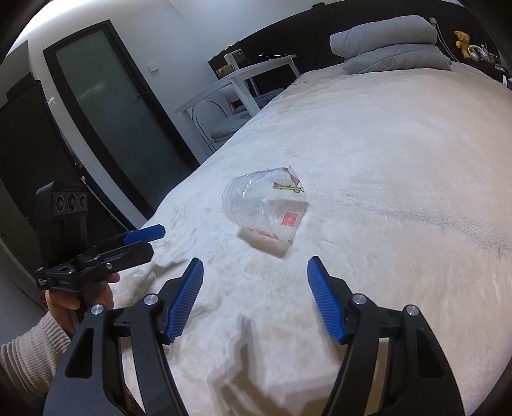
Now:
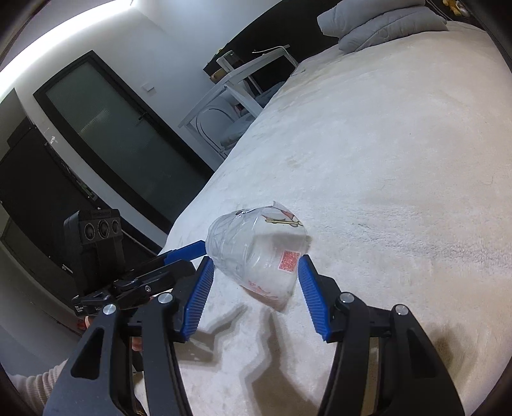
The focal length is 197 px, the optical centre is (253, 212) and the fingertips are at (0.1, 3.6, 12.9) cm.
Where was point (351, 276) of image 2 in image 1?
[340, 229]
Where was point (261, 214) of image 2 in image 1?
[273, 179]
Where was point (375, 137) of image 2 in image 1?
[363, 142]
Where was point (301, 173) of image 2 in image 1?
[300, 161]
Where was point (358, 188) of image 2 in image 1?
[347, 173]
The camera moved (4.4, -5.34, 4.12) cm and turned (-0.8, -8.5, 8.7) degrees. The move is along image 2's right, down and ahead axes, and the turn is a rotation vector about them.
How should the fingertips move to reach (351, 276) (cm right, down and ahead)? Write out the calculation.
Match in image 1: (340, 229)
Lens distortion: too large to triangulate
Depth by eye ≈ 13.9 cm
Right of the camera ≈ 7.9 cm
Down from the camera ≈ 5.1 cm
Offset = (right, down, depth) − fingertips = (7.9, 5.1, 13.9) − (0.1, 3.6, 12.9) = (7.8, 1.5, 1.0) cm
If I closed now, would that point be between the fingertips? no
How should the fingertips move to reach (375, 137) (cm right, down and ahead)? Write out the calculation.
Match in image 1: (363, 142)
Lens distortion: too large to triangulate
Depth by eye ≈ 20.9 cm
Right of the camera ≈ 16.0 cm
Down from the camera ≈ -9.9 cm
Offset = (right, down, depth) − fingertips = (16.0, -9.9, 20.9) − (0.1, 3.6, 12.9) = (15.9, -13.5, 8.0) cm
If I closed now, would that point be between the fingertips? no
